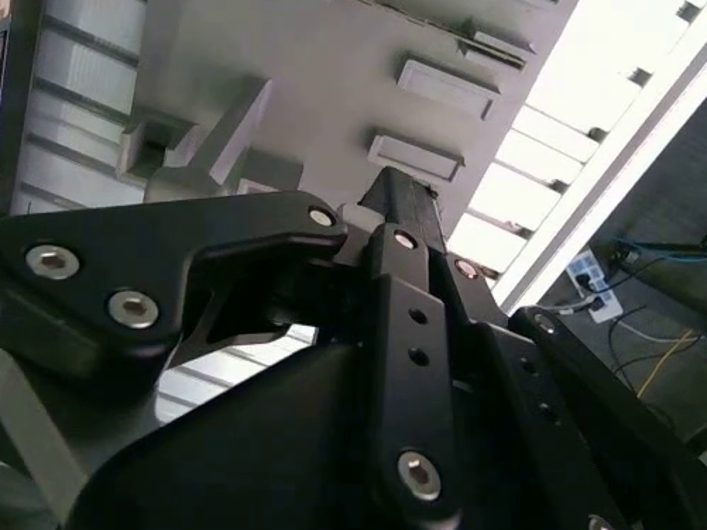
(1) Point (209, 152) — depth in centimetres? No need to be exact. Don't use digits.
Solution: twenty-four centimetres
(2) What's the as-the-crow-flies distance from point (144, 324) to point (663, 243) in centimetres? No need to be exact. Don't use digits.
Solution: one hundred forty-seven centimetres
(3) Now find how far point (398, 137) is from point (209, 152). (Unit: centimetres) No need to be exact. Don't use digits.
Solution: thirteen centimetres
